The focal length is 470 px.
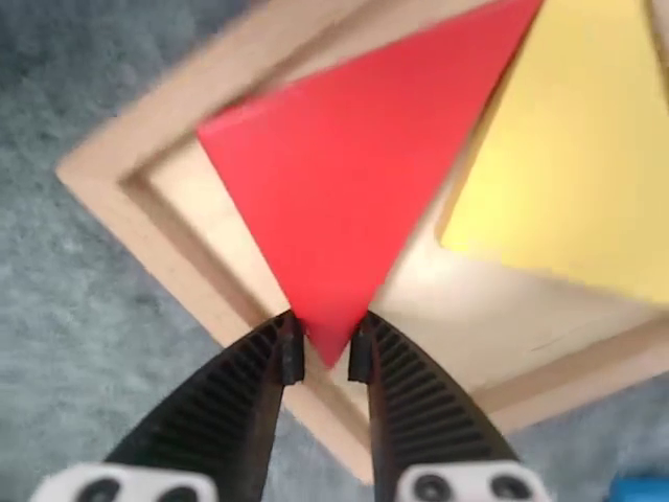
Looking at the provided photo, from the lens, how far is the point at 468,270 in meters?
0.124

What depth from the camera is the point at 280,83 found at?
0.103 meters

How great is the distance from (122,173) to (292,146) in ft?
0.126

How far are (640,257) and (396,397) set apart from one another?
0.222ft

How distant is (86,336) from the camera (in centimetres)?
13.4

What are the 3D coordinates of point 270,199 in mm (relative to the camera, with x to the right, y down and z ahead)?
(-14, -11, 111)

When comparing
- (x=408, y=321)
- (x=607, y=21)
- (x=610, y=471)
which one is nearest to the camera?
(x=607, y=21)

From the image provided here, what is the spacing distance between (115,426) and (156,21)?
0.395 ft

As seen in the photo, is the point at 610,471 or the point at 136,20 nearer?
the point at 136,20

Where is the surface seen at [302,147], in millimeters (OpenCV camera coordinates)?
(-6, -22, 105)

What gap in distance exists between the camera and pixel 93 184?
108mm

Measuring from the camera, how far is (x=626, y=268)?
0.370 feet

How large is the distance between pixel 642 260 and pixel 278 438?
11.4 centimetres

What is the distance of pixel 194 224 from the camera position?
0.118 meters

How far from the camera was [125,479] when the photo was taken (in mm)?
70

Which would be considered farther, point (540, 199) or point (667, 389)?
point (667, 389)

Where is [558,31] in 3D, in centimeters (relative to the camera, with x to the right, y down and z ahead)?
(4.4, -4.1, 9.2)

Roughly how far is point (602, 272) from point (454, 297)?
35mm

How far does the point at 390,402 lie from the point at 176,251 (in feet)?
0.202

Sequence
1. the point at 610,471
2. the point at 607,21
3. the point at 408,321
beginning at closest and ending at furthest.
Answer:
the point at 607,21, the point at 408,321, the point at 610,471

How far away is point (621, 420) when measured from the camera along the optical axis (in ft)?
0.482

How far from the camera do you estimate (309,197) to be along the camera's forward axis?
111mm

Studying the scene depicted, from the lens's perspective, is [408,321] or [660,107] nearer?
[660,107]
